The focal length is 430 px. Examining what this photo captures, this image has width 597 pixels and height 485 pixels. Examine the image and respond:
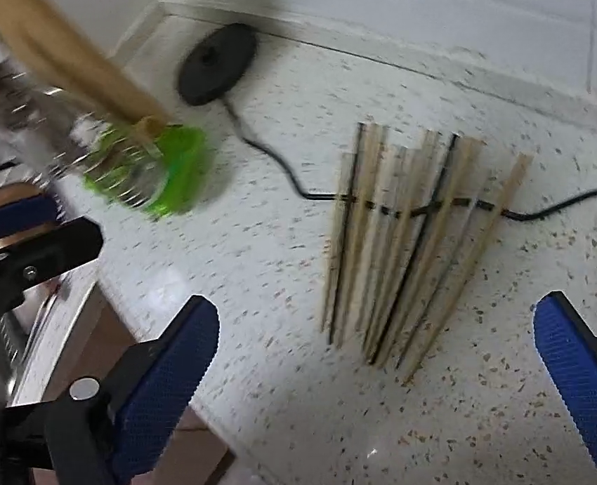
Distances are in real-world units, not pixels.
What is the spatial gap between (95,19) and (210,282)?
0.634 m

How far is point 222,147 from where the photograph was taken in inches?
22.72

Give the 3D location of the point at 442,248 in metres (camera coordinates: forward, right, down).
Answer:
(0.386, 0.133, 0.007)

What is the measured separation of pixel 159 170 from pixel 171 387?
0.429m

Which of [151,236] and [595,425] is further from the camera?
[151,236]

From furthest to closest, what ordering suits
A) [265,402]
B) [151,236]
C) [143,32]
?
[143,32], [151,236], [265,402]

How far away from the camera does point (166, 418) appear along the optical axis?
9.0cm

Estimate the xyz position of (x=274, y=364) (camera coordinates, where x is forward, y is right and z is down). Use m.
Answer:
(0.435, -0.028, 0.126)

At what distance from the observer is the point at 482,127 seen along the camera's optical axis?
402mm

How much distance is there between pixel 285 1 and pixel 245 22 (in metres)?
0.134

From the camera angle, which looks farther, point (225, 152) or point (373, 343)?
point (225, 152)

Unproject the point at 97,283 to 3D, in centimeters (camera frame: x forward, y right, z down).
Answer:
(63.3, -32.1, 7.3)

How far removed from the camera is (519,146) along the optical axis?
375 mm

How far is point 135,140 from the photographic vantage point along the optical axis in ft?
1.548

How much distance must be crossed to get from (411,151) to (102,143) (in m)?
0.340

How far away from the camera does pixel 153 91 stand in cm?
72.9

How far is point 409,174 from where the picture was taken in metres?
0.427

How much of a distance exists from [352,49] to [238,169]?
21.3 cm

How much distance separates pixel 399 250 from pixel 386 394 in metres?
0.137

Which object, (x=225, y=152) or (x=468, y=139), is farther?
(x=225, y=152)

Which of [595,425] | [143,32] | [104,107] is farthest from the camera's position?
[143,32]

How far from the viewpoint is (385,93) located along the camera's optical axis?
1.561 ft

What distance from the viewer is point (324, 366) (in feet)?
1.337
